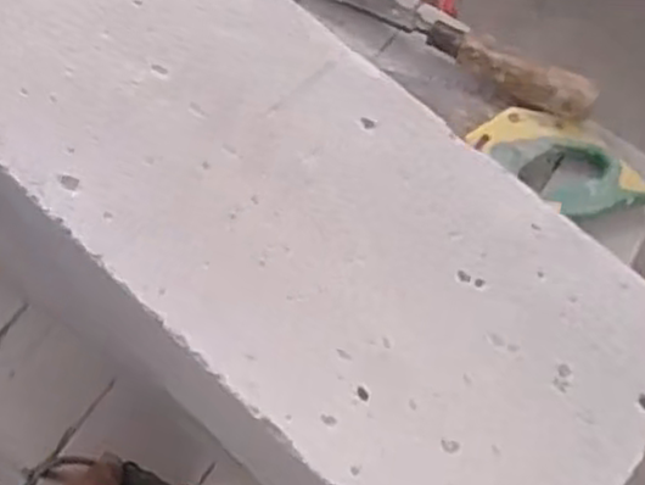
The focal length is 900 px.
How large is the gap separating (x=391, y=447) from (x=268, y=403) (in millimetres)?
60

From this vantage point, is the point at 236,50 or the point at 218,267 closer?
the point at 218,267

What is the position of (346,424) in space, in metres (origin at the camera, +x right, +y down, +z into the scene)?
(0.010, 0.084, 0.436)

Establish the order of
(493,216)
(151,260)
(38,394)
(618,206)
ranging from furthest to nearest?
(618,206) > (38,394) > (493,216) > (151,260)

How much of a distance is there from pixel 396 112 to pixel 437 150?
1.24 inches

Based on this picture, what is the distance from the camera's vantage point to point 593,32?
5.629ft

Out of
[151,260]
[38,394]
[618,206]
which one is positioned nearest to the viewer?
[151,260]

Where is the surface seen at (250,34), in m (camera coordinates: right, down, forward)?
(-0.042, -0.119, 0.506)

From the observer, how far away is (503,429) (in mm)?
447

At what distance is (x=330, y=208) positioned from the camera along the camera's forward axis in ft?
1.568

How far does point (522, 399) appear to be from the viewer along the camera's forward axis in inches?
17.96

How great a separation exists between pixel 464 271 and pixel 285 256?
9.3 cm

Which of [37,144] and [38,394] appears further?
[38,394]

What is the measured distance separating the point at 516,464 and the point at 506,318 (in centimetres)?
7.2

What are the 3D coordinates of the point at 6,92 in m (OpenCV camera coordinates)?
(-0.172, -0.081, 0.470)

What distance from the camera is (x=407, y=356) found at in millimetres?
456

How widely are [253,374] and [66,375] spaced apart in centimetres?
32.7

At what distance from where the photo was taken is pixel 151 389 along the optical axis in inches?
28.01

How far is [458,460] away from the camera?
43.9 centimetres

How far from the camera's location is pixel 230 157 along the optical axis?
481 millimetres

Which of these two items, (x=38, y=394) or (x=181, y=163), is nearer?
(x=181, y=163)

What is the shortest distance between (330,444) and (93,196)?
0.555ft

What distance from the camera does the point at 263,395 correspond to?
17.02 inches
